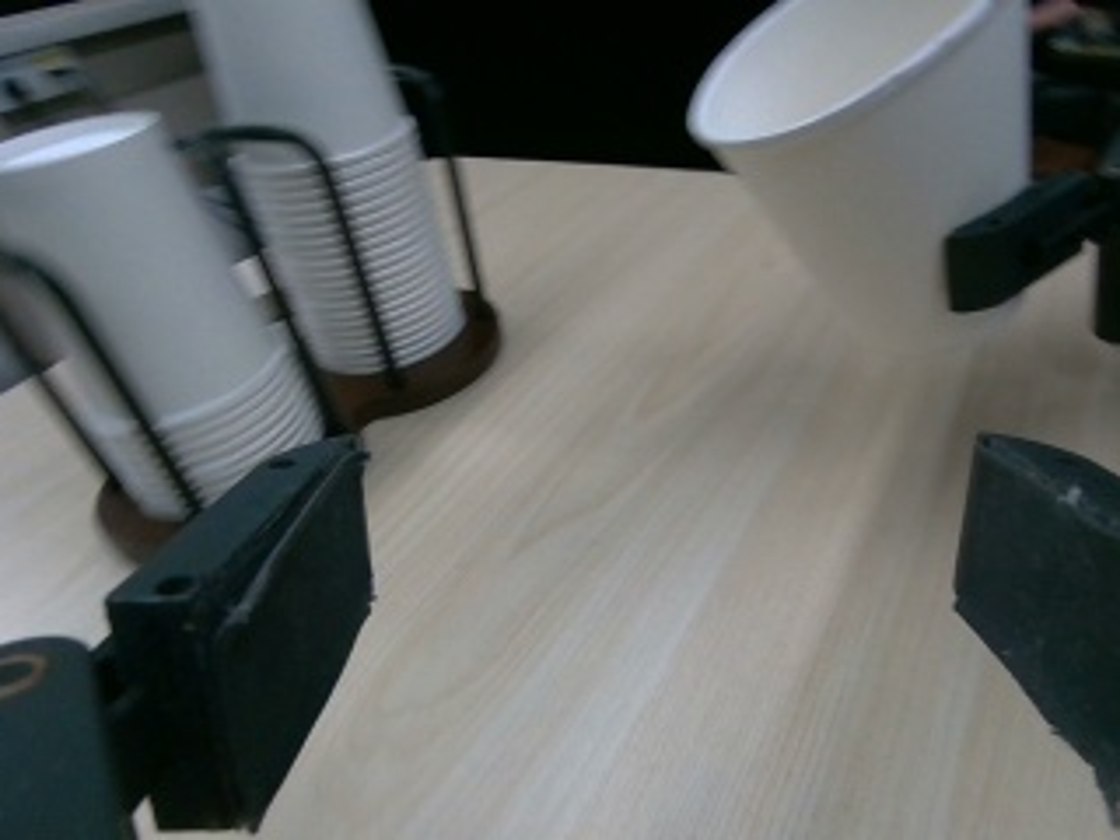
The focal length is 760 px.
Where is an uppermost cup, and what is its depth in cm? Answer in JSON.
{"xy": [292, 50], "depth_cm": 27.7}
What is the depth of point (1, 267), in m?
0.211
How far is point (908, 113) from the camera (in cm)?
16.6
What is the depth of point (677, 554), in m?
0.260
